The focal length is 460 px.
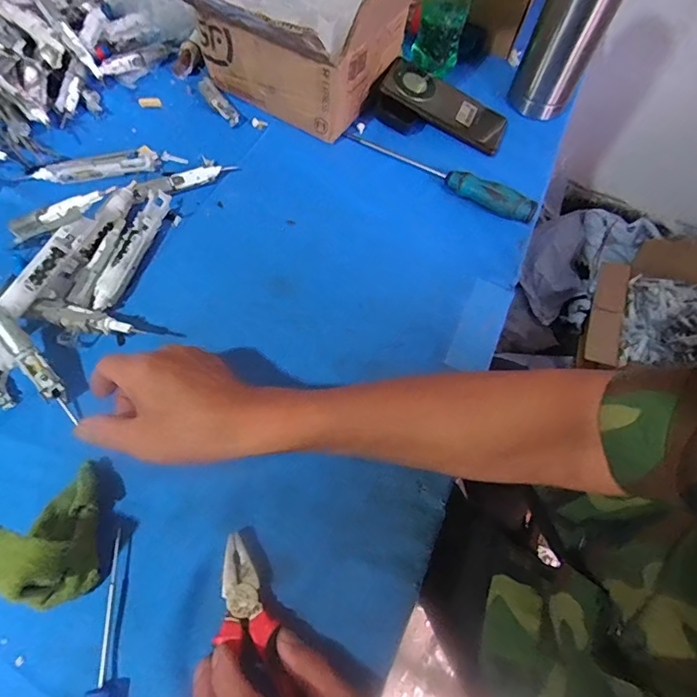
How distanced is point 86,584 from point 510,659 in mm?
368

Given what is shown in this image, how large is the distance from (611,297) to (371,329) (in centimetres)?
76.6

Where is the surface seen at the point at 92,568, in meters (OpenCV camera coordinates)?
(-0.186, 0.160, 0.336)

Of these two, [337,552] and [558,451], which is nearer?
[558,451]

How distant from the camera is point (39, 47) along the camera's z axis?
51.4cm

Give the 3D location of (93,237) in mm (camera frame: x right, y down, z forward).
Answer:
(-252, -109, 459)

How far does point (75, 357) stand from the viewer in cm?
42.1

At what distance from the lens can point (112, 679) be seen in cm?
31.2

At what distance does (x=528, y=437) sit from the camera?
0.30 meters

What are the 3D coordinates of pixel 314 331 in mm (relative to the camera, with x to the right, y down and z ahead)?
(-33, -16, 454)

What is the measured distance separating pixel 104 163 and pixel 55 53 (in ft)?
0.46

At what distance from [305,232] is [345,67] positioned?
0.18m

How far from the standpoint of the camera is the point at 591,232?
106.5 centimetres

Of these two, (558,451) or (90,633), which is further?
(90,633)

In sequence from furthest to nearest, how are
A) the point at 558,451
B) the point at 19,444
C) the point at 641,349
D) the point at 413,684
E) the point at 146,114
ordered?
the point at 641,349 > the point at 413,684 > the point at 146,114 > the point at 19,444 > the point at 558,451

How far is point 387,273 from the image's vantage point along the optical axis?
48.9cm

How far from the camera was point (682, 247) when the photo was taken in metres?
1.02

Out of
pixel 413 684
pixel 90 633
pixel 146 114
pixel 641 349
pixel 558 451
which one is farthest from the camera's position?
pixel 641 349

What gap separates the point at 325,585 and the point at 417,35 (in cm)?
65.0

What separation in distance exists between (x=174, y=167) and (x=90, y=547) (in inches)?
15.73

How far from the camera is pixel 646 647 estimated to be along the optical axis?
0.35m

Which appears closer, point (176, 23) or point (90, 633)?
point (90, 633)

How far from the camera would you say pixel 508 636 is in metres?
0.44
